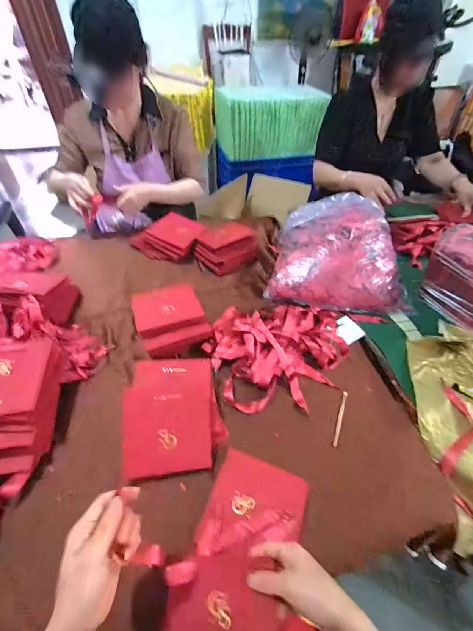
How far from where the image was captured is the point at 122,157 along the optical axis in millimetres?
1049

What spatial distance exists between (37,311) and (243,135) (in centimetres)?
174.4

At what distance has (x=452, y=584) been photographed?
792 mm

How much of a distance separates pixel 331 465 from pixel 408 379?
274 millimetres

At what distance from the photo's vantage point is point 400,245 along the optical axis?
94.4 cm

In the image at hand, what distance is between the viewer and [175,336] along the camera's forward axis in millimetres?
626

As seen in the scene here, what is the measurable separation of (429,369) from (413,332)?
0.351 ft

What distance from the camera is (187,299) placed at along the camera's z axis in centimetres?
65.9

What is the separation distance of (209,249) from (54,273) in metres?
0.453

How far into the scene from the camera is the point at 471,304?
70.4cm

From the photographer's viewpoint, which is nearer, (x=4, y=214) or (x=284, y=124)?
(x=4, y=214)

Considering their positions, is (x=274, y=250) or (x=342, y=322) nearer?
(x=342, y=322)

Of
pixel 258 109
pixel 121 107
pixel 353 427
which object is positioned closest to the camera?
pixel 353 427

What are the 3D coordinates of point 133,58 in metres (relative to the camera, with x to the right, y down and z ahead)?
(-0.313, -0.780, 0.909)

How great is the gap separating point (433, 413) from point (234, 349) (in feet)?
1.361

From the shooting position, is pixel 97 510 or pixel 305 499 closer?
pixel 97 510

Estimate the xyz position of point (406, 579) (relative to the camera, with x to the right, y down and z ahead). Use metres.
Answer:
(0.460, 0.716, 0.811)

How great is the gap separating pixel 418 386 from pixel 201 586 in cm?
53.6

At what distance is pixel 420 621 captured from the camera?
77.9cm

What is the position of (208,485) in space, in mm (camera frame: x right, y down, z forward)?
(-46, 276, 485)

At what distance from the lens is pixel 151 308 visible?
2.078 feet

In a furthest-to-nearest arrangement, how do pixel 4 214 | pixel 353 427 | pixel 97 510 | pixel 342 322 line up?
pixel 4 214
pixel 342 322
pixel 353 427
pixel 97 510

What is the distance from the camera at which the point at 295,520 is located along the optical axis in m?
0.442
